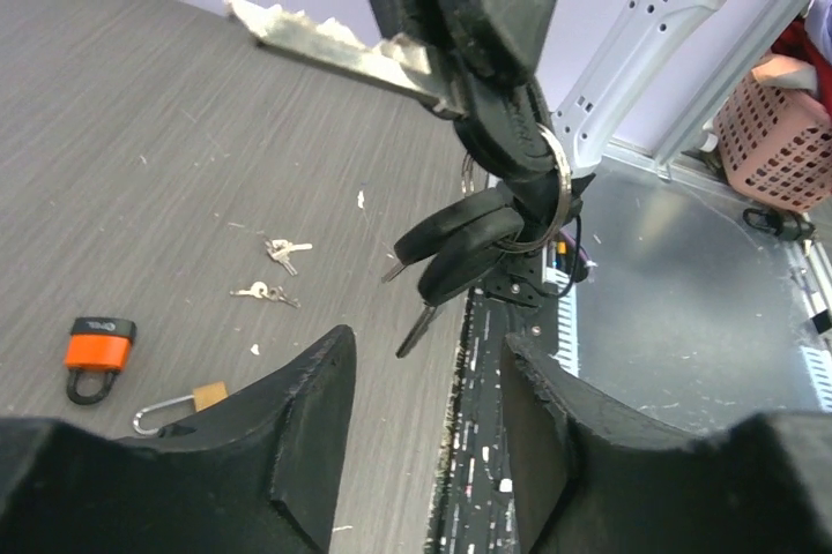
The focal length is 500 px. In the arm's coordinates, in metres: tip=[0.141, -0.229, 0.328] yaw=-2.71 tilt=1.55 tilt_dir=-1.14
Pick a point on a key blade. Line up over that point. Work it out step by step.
Key blade: pixel (393, 66)
Spot straight below the gripper: (332, 547)
Error right in the image: about -0.026 m (measured parallel to the ground, though from here the point appears right of the landing spot)
Error up in the image: about -0.025 m (measured parallel to the ground, though from here the point appears above the landing spot)
Image right, in the arm's axes = (cos(yaw), sin(yaw)) = (cos(-2.71), sin(-2.71)) = (-0.908, -0.418)
Image up, in the arm's axes = (-sin(yaw), cos(yaw)) = (0.418, -0.908)
Move = error right * image right + error up * image up = -0.026 * (-0.908, -0.418) + (-0.025) * (0.418, -0.908) = (0.013, 0.034) m
New position = tip + move = (0.141, -0.229) + (0.013, 0.034) = (0.154, -0.195) m
Length of the move = sqrt(0.013^2 + 0.034^2) = 0.036 m
Lined up before the move (within 0.02 m)? 0.036 >= 0.02, so no
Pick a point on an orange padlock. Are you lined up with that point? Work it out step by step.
Orange padlock: pixel (103, 335)
Spot straight below the gripper: (332, 547)
Error right in the image: about -0.211 m
Error up in the image: about 0.142 m
Image right, in the arm's axes = (cos(yaw), sin(yaw)) = (cos(-2.71), sin(-2.71)) = (-0.908, -0.418)
Image up, in the arm's axes = (-sin(yaw), cos(yaw)) = (0.418, -0.908)
Move = error right * image right + error up * image up = -0.211 * (-0.908, -0.418) + 0.142 * (0.418, -0.908) = (0.251, -0.041) m
New position = tip + move = (0.141, -0.229) + (0.251, -0.041) = (0.392, -0.270) m
Length of the move = sqrt(0.251^2 + (-0.041)^2) = 0.254 m
Lined up (within 0.02 m)? 0.254 >= 0.02, so no
